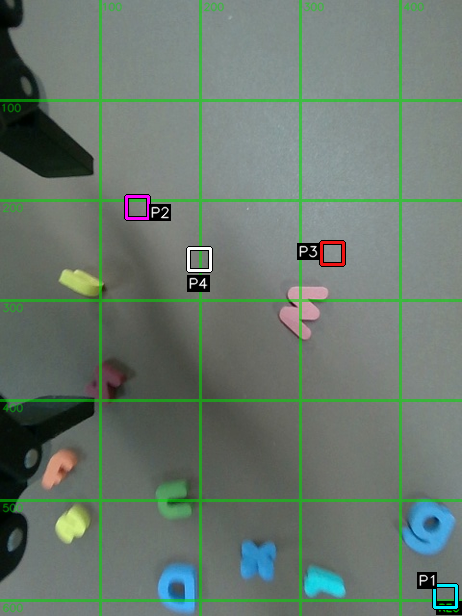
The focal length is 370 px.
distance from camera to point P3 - 24.1 centimeters.
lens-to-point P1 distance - 25.2 centimeters.
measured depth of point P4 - 25.4 centimeters.
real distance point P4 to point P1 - 28.2 centimeters.
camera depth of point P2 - 25.8 centimeters.
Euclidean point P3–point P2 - 13.6 centimeters.
